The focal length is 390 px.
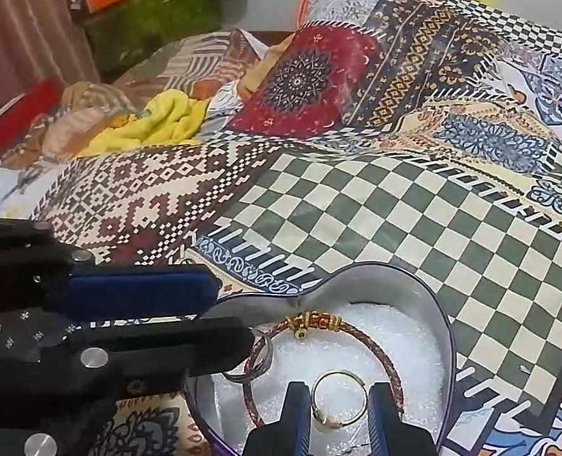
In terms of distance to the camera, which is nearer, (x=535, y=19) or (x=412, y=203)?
(x=412, y=203)

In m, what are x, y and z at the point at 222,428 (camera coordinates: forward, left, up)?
(0.119, 0.021, -0.066)

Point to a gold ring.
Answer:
[338, 397]

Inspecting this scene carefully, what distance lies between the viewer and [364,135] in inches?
16.87

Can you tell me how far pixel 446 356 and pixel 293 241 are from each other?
0.361 ft

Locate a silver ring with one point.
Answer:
[258, 359]

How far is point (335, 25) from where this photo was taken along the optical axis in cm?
52.3

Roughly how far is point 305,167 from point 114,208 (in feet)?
0.471

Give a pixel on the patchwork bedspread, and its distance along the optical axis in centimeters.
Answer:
[442, 210], 20.3 centimeters

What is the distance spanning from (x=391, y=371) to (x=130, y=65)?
1712 mm

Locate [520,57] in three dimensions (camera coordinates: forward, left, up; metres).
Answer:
(0.477, -0.344, 0.279)

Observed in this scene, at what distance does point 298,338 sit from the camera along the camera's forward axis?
0.476 feet

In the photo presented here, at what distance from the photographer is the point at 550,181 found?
8.46 inches

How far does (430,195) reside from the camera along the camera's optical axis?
209 millimetres

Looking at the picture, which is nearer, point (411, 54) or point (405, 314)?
point (405, 314)

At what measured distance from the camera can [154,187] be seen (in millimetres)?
274

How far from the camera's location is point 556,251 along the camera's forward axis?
0.567 feet

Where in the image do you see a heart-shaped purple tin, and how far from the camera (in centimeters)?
(442, 335), 13.1 centimeters

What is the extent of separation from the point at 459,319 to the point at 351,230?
0.075 meters

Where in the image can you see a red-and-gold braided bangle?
[389,361]

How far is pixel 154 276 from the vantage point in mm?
122

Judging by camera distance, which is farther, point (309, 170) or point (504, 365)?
point (309, 170)
